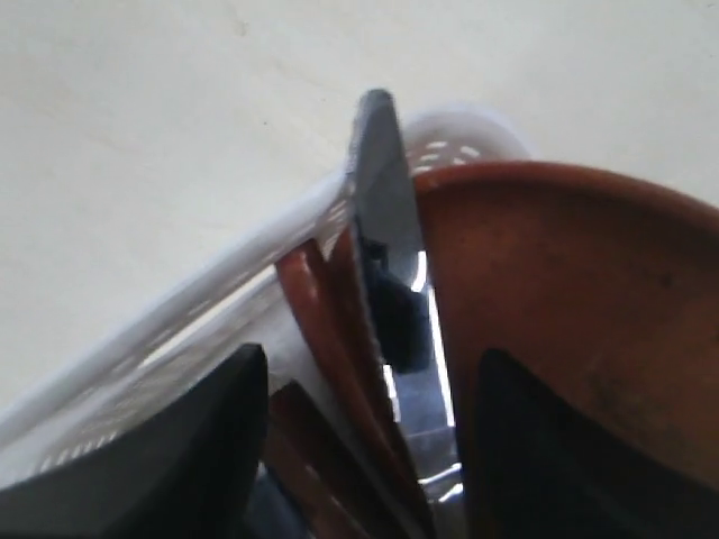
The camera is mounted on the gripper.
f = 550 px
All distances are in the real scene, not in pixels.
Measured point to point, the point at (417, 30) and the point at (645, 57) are 9.5 centimeters apart.
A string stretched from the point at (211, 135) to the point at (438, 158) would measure 8.6 centimeters.
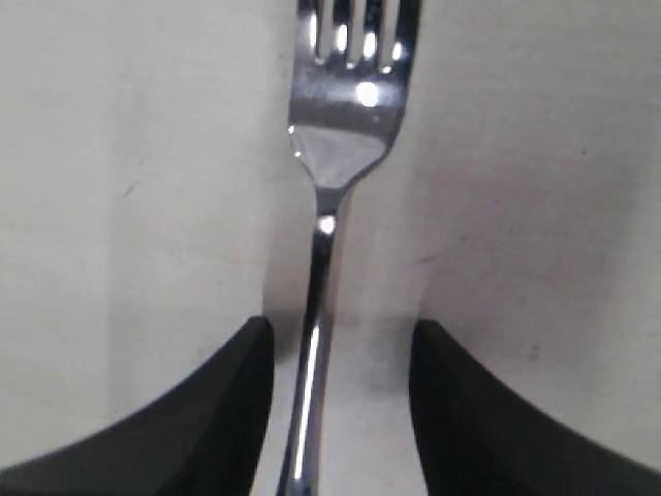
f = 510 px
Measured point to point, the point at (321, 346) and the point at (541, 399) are 5.2 centimeters apart.
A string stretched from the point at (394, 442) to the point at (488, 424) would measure 6.0 centimeters.
